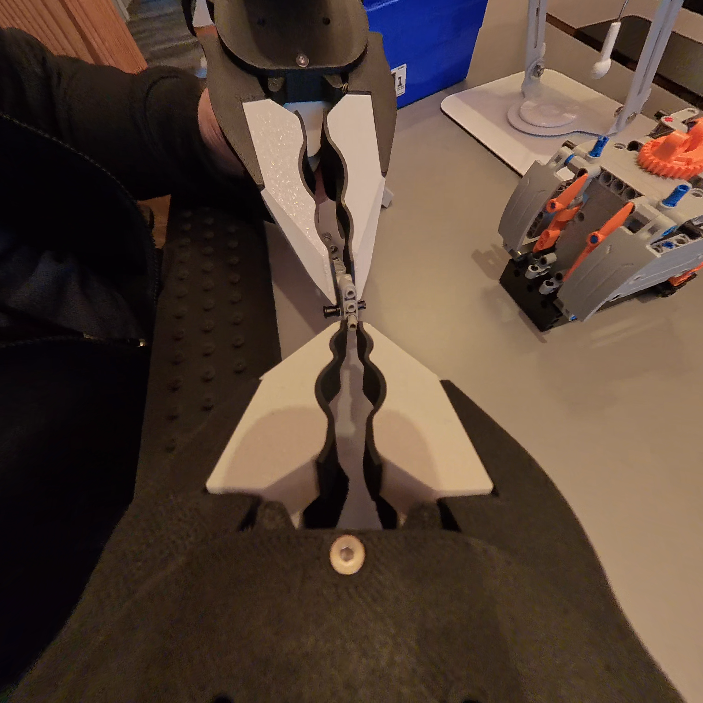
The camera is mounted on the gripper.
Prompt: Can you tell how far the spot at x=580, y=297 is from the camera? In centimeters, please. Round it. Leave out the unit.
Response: 18

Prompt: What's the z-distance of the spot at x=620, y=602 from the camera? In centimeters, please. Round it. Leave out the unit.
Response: 15

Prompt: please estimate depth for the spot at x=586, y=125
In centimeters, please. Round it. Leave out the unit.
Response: 33

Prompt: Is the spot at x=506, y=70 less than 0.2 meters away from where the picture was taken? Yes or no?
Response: no

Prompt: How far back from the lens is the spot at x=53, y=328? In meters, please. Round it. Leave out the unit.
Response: 0.20

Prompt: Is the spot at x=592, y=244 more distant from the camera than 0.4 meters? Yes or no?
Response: no

